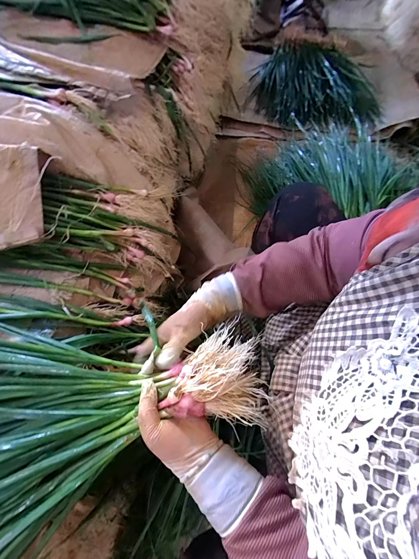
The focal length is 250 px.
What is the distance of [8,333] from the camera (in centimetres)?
33.4

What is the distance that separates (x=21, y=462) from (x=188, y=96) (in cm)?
72.7

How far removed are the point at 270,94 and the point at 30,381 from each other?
3.841 ft

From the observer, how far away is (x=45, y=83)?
0.447 m

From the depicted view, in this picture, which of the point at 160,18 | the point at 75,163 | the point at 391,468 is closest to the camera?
the point at 391,468

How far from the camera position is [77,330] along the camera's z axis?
39.0 cm

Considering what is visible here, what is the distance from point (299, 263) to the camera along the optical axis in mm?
332

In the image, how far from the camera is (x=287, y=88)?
924 millimetres

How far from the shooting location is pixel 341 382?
204 mm

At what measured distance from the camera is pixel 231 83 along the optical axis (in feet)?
2.277

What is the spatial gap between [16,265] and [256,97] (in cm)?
104.2

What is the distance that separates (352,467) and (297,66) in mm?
1192

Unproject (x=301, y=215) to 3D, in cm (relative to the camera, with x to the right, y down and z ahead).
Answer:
(16.6, -11.5, 45.6)

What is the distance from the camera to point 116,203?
46.3 cm

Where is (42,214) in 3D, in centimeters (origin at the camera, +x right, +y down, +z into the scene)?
(-27.1, -10.6, 40.8)

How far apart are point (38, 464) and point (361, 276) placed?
402mm

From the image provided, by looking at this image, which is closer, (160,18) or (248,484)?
(248,484)

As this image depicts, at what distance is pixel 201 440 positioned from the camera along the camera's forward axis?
0.940 feet

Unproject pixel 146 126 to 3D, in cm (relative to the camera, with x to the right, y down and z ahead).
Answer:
(-12.5, -30.4, 50.3)

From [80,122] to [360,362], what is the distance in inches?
21.13

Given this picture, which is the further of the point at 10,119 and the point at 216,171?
the point at 216,171

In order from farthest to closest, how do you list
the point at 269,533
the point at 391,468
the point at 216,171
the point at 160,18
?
1. the point at 216,171
2. the point at 160,18
3. the point at 269,533
4. the point at 391,468

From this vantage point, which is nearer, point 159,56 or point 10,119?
point 10,119
